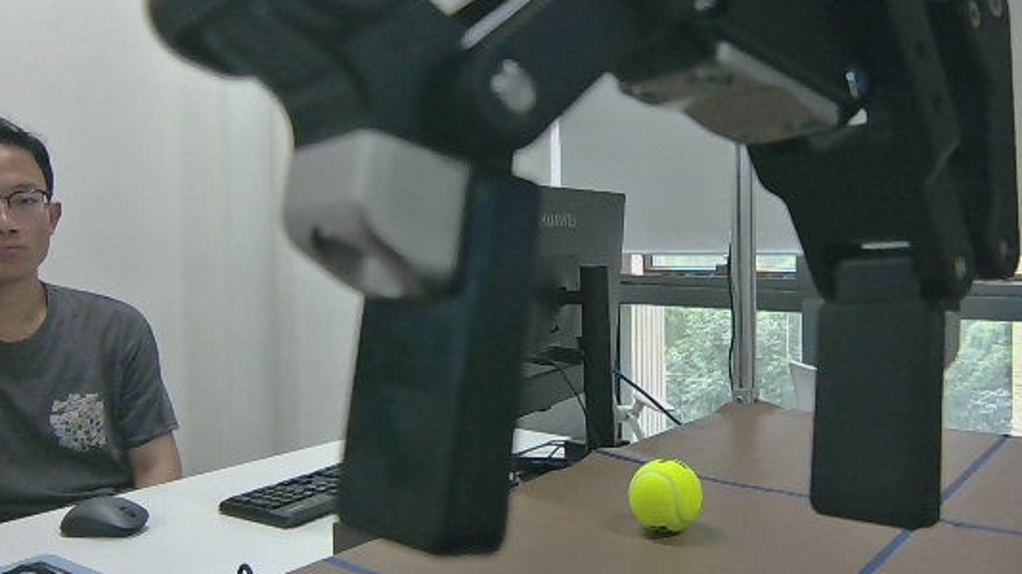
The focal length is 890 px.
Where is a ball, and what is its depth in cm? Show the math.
Pixel: (665, 486)
Endpoints: (628, 496), (701, 496)
Apparent size = 701 - 628 = 73 px
True size ≈ 6.8 cm
Distance from the camera = focal length * true size / apparent size = 890 * 6.8 / 73 = 82.9 cm
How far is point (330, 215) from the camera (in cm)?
10.9
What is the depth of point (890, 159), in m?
0.19
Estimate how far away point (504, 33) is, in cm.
11.5
